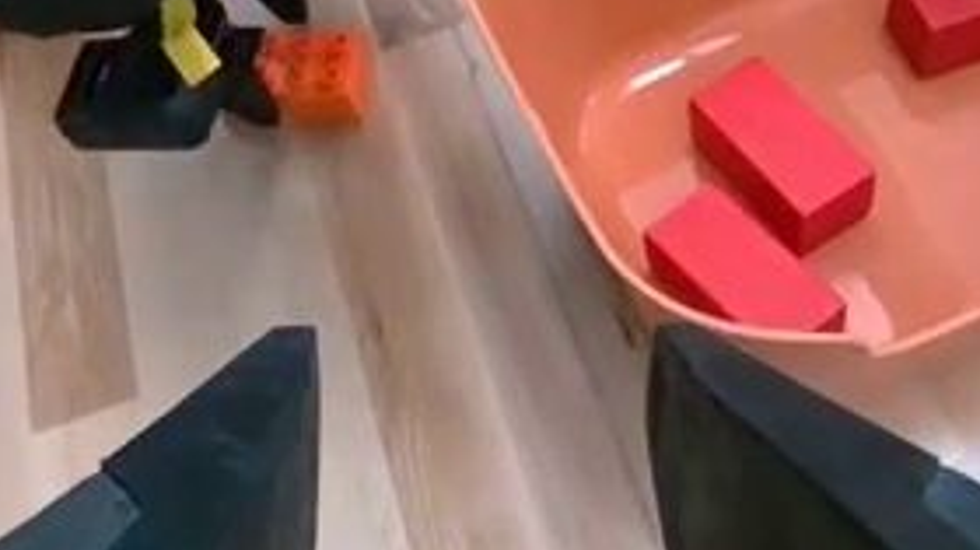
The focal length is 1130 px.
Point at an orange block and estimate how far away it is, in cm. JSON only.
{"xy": [316, 71], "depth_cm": 45.5}
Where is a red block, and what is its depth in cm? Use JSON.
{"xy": [953, 26], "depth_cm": 38.4}
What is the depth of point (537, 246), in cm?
42.0
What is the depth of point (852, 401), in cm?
31.8
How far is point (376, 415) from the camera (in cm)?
40.6
